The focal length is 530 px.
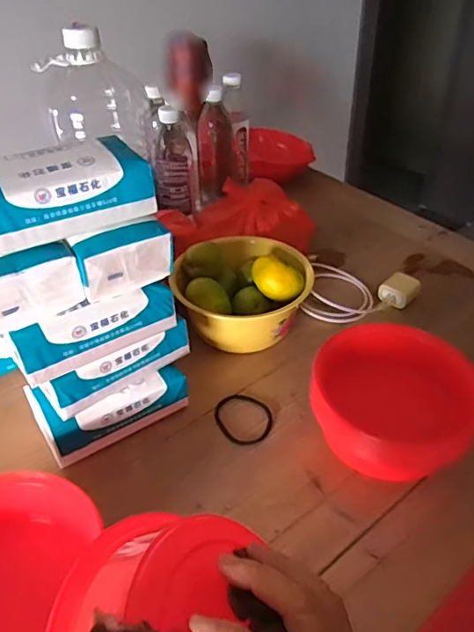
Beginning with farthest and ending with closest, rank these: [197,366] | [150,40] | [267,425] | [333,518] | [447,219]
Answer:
[447,219], [150,40], [197,366], [267,425], [333,518]

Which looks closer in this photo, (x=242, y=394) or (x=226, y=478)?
(x=226, y=478)

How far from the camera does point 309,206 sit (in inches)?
40.71

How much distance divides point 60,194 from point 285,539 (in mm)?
379

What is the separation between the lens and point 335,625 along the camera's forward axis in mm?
287

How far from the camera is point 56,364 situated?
1.636 ft

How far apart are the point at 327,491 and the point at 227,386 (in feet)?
0.595

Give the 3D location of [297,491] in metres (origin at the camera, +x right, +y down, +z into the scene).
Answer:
(0.063, 0.181, 0.545)

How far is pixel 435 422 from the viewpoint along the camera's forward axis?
21.24 inches

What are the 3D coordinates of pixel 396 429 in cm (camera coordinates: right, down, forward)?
(16.1, 11.4, 53.5)

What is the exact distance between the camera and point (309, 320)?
2.430 ft

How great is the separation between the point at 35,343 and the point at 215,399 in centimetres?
24.4

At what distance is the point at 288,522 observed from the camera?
0.521m

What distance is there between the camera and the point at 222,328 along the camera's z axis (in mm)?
652

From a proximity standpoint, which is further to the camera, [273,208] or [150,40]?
[150,40]

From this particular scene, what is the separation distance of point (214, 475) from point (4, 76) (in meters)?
1.489

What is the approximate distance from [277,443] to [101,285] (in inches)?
10.28

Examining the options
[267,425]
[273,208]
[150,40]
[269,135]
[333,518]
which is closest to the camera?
[333,518]

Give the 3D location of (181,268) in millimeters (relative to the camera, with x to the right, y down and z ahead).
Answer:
(-74, -64, 708)

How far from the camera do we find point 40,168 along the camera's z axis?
1.511 ft

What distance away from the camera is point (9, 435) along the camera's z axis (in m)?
0.608

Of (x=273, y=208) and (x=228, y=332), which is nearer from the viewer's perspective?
(x=228, y=332)

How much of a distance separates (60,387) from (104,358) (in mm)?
50
